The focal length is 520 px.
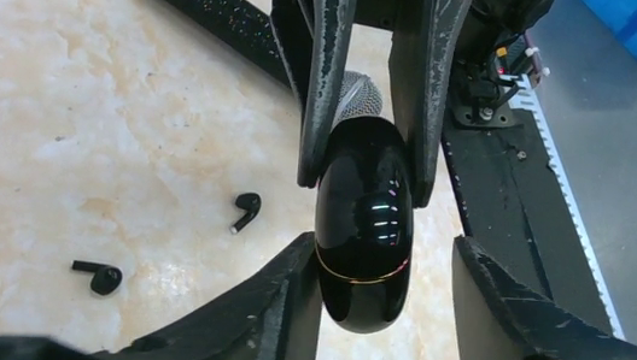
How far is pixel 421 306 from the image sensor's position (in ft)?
1.278

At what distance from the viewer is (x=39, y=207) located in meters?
0.353

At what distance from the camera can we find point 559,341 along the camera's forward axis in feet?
0.236

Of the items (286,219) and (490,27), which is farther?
(490,27)

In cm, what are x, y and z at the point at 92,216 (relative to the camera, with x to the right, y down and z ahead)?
(-14.5, 2.4, 35.9)

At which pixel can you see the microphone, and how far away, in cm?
(208,1), 43.4 cm

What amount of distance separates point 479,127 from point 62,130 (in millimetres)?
346

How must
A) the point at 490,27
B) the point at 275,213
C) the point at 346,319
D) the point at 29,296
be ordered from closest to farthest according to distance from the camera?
the point at 346,319 → the point at 29,296 → the point at 275,213 → the point at 490,27

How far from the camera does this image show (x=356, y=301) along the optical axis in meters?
0.118

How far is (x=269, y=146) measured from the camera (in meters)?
0.421

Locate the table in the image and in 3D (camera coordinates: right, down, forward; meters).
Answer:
(10, 111), at (-0.206, -0.046, 0.378)

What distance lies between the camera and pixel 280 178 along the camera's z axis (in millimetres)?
410

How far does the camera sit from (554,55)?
580mm

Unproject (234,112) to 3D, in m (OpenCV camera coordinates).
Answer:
(-0.065, -0.054, 0.427)

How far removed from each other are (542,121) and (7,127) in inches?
18.26

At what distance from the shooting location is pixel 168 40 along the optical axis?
44.4cm

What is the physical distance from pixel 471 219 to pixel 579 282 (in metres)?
0.113

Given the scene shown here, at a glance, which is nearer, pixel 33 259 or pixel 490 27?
pixel 33 259
